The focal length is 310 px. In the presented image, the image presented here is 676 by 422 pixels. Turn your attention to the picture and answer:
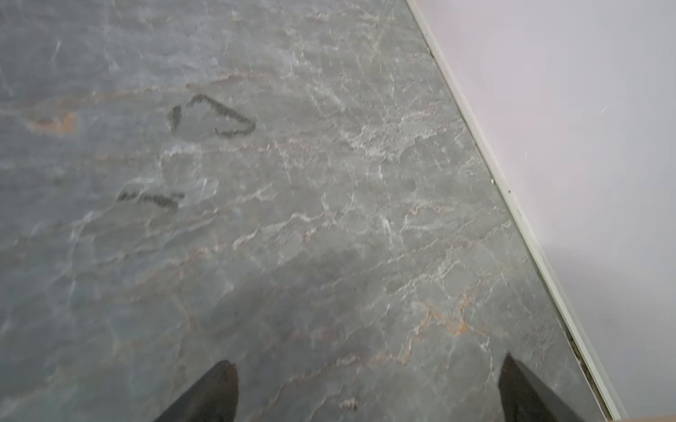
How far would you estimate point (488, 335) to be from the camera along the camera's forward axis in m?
0.204

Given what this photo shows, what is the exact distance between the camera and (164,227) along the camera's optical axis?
6.70 inches

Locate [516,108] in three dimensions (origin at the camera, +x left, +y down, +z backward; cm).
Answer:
(-20.8, -11.2, -33.5)

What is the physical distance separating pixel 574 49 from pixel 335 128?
25.0 cm

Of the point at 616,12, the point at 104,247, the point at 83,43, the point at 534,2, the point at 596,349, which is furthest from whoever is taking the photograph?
the point at 534,2

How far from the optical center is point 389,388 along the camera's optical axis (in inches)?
6.67

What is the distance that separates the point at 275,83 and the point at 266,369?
185mm

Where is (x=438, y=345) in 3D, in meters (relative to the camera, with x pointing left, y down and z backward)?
(-0.064, 0.079, -0.189)

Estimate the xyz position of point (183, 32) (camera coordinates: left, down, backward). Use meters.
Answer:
(0.111, -0.122, -0.233)

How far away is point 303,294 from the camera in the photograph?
0.177 metres

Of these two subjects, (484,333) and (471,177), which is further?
(471,177)

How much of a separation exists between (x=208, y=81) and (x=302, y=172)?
0.290 ft

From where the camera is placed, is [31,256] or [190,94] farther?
[190,94]

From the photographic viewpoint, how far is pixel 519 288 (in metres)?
0.231

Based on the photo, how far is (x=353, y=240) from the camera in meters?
0.202

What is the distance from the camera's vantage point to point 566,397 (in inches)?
7.93

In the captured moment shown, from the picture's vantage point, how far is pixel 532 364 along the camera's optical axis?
0.205 meters

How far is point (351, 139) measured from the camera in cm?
24.1

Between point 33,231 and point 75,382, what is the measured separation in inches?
2.60

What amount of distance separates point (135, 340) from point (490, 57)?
16.65 inches

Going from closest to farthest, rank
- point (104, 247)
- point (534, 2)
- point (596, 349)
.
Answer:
point (104, 247)
point (596, 349)
point (534, 2)

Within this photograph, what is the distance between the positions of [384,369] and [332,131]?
0.159 meters
